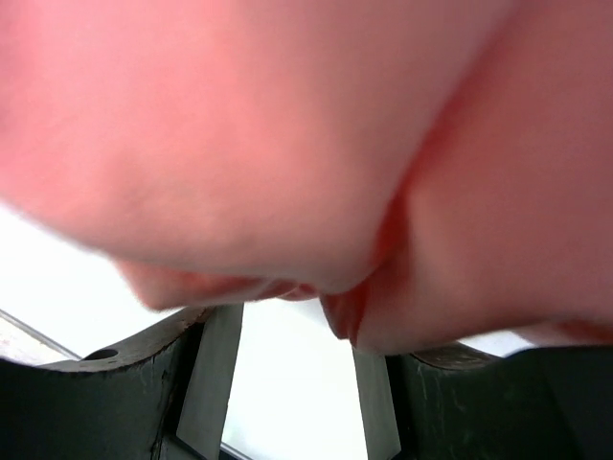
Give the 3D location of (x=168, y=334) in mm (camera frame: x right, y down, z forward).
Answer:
(-32, 24, 87)

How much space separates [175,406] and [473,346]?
0.463 ft

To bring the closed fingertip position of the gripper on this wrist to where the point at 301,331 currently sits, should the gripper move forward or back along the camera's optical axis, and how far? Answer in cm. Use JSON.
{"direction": "forward", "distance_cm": 5.4}

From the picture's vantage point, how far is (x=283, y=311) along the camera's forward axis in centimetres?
19.5

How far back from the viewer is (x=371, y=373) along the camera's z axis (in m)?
0.098

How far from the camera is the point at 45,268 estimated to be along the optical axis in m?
0.237

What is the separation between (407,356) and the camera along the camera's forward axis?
0.073 meters

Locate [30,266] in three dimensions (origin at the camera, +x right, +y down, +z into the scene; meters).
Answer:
(-0.179, 0.022, 0.240)

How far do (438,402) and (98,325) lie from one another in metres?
0.276

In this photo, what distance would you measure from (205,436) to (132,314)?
17.1cm

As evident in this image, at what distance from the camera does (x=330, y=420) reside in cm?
26.0

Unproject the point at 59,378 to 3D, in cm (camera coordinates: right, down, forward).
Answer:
(-2.8, 1.6, 4.2)

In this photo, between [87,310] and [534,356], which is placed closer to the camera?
[534,356]

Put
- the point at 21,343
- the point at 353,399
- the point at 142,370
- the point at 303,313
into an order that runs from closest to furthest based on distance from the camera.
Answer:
the point at 142,370
the point at 303,313
the point at 353,399
the point at 21,343

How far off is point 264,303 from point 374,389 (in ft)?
0.365

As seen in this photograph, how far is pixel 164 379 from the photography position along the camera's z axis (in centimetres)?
6.9

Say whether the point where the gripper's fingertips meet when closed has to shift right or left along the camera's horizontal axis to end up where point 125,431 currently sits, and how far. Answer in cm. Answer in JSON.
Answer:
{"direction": "left", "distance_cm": 2.4}

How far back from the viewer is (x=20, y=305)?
28.1cm

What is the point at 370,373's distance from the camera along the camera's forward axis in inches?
3.91

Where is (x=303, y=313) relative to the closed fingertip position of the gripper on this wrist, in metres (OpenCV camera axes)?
(0.003, 0.022, 0.043)

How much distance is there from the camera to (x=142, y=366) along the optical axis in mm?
65

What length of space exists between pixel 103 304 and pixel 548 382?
26.4 cm

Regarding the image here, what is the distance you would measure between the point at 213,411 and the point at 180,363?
3.3 centimetres

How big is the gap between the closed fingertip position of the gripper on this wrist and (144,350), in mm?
78

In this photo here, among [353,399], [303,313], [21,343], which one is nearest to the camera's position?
[303,313]

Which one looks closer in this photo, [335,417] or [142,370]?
[142,370]

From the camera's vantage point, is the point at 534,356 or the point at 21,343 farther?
the point at 21,343
